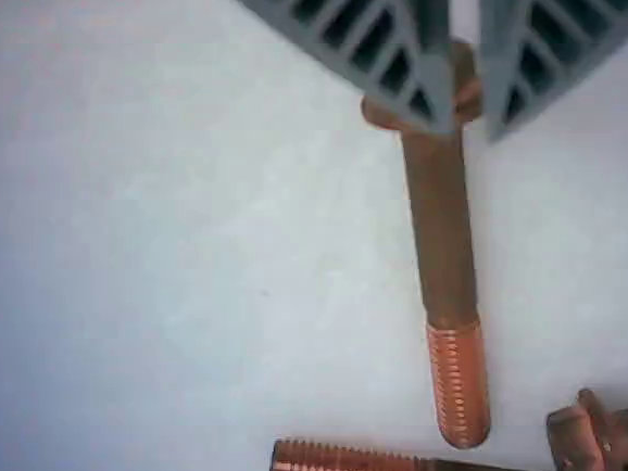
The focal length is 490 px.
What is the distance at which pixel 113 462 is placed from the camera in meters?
0.153

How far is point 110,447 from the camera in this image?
0.508ft

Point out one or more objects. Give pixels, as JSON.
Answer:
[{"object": "copper bolt", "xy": [443, 246]}]

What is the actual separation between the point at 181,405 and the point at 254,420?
24mm

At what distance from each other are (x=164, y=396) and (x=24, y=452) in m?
0.047

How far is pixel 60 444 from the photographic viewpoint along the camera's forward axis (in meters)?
0.155

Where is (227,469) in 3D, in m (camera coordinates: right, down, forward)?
(-0.026, 0.072, 0.151)

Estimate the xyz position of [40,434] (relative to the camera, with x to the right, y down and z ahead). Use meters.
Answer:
(-0.087, 0.063, 0.157)

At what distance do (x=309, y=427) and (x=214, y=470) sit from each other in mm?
32

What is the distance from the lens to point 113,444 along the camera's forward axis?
155 millimetres

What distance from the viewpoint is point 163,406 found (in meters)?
0.157

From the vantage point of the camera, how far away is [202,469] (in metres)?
0.151

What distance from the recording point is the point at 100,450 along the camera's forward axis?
0.154 meters

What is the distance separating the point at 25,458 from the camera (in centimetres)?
15.4
